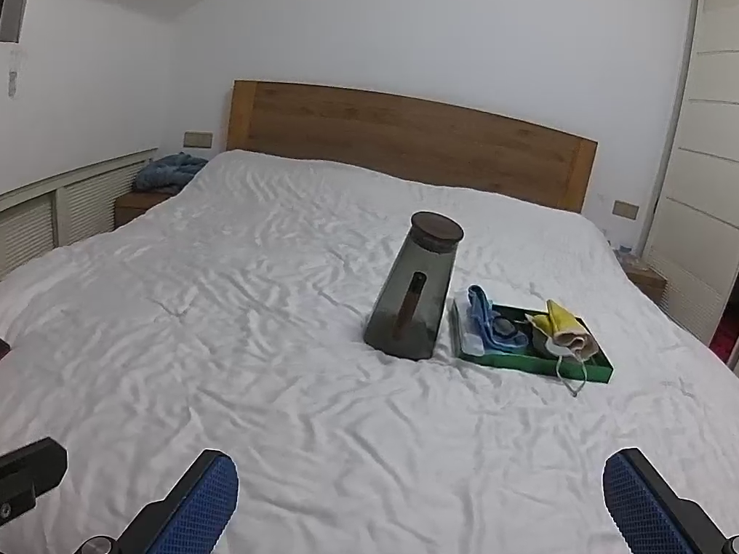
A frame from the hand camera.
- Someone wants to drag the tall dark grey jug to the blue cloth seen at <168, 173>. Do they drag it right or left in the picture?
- Left
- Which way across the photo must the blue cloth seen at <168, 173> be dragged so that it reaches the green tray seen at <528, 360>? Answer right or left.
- Right
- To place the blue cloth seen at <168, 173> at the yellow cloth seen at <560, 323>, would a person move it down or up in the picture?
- Down
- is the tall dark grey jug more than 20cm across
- No
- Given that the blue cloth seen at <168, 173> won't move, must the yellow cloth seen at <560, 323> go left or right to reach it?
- Left
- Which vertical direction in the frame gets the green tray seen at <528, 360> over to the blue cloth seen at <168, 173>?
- Up
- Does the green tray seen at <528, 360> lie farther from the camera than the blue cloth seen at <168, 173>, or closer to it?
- Closer
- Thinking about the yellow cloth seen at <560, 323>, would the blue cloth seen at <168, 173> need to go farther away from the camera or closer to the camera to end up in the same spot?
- Closer
